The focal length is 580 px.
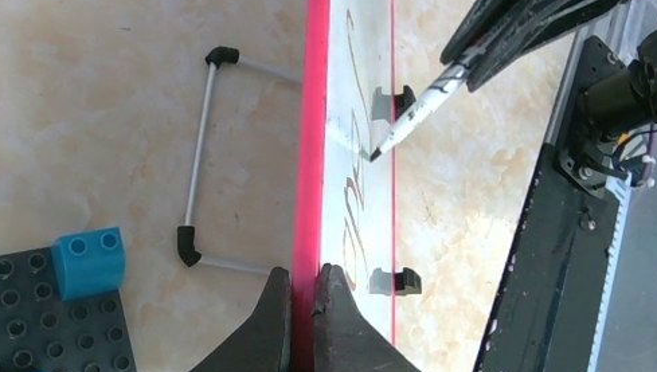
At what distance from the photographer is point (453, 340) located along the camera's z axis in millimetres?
463

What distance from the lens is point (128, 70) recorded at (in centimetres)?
37.4

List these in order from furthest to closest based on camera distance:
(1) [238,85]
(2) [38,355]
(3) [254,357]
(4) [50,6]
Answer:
(1) [238,85]
(4) [50,6]
(2) [38,355]
(3) [254,357]

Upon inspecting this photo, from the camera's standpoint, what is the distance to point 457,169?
515 millimetres

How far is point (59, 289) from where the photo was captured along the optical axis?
309 millimetres

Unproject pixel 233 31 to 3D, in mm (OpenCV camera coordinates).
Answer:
(-70, -113, 426)

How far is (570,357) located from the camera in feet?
1.712

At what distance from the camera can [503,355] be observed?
48.5 centimetres

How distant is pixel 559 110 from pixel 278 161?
34.2 centimetres

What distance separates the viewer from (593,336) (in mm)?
546

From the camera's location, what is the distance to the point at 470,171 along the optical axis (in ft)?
1.721

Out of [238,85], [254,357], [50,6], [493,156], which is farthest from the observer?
[493,156]

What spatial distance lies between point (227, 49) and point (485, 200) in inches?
10.43

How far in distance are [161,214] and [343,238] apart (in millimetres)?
216

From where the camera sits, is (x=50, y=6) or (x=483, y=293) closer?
(x=50, y=6)

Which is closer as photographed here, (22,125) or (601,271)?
(22,125)

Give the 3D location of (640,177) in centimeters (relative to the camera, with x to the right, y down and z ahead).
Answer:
(34.9, -0.9, 66.1)

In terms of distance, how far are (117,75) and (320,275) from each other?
0.931 feet

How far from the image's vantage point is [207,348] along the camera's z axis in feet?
1.164

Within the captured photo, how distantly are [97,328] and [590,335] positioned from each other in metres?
0.443

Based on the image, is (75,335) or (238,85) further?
(238,85)

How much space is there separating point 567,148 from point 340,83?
1.578ft

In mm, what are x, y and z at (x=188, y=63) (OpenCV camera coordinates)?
(-97, -84, 400)
